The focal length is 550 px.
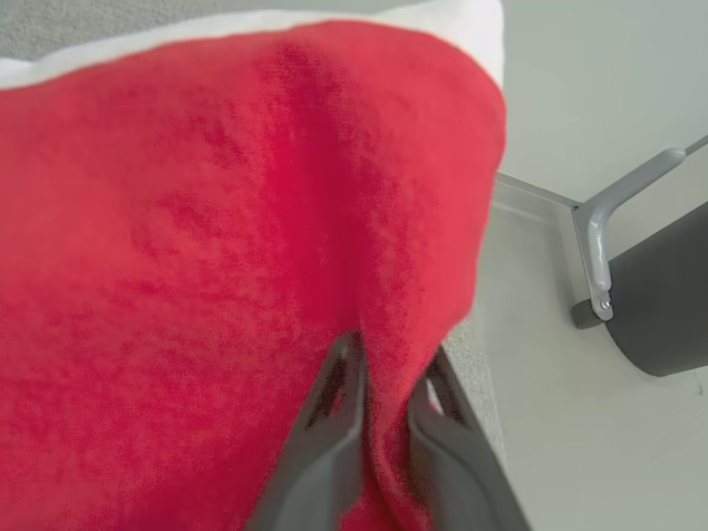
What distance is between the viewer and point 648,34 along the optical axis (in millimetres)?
624

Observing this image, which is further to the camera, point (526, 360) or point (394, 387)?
point (526, 360)

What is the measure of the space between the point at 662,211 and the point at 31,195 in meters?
1.29

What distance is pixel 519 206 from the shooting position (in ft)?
3.10

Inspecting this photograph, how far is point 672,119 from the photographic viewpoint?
747 millimetres

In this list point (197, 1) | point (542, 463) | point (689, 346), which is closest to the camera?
point (197, 1)

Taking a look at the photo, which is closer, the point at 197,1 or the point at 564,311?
the point at 197,1

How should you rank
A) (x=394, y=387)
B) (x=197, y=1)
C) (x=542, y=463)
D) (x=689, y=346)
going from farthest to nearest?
(x=689, y=346) > (x=542, y=463) > (x=197, y=1) > (x=394, y=387)

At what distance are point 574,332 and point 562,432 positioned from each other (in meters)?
0.18

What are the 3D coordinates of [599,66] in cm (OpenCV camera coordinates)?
(29.3, -23.7, 66.3)

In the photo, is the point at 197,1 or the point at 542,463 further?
the point at 542,463

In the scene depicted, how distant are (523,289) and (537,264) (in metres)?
0.07

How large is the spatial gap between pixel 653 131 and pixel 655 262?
8.69 inches

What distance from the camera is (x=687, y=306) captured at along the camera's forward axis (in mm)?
821

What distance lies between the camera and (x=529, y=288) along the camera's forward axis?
0.90 metres

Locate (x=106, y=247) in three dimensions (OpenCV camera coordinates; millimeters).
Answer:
(-51, -4, 115)

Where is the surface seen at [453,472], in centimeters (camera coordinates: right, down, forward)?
(1.3, 2.6, 6.8)

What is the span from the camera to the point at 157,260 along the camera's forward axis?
116mm

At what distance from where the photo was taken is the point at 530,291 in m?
0.89

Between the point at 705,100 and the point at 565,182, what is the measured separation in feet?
0.69

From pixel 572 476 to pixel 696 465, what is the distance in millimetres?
314

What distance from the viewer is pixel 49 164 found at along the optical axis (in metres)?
0.12

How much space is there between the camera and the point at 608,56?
0.65m
